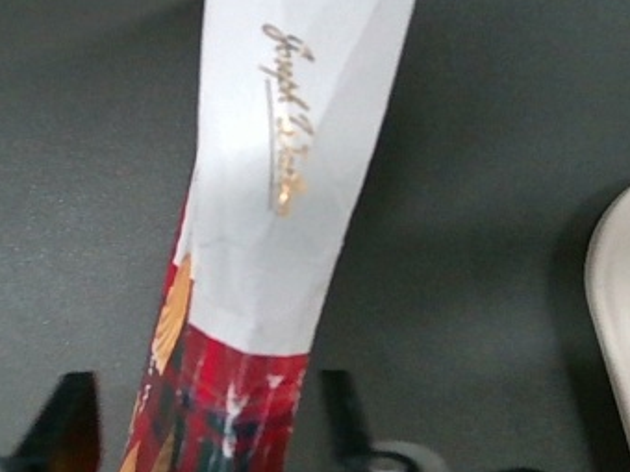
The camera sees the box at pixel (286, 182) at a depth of 113 mm.
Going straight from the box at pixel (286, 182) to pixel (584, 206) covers 146 mm.
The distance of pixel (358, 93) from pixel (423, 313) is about 124 mm.
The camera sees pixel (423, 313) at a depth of 227 mm.
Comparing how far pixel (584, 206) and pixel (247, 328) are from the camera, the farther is pixel (584, 206).
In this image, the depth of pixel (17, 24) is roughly 219 mm.
